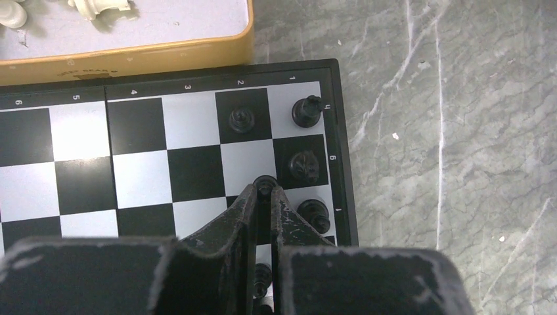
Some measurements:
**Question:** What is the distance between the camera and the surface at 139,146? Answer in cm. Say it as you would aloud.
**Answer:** seventeen centimetres

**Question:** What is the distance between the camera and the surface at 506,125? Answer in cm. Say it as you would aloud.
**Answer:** twenty centimetres

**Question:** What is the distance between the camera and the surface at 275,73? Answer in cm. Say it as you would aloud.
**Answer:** seventeen centimetres

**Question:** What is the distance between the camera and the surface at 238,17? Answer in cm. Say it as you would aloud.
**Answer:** nineteen centimetres

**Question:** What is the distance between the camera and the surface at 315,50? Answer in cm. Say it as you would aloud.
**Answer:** nineteen centimetres

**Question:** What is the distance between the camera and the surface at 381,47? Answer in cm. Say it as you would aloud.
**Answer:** twenty centimetres

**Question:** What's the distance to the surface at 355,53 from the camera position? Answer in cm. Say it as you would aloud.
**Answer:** nineteen centimetres

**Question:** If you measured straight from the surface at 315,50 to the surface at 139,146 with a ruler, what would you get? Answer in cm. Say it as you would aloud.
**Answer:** thirteen centimetres

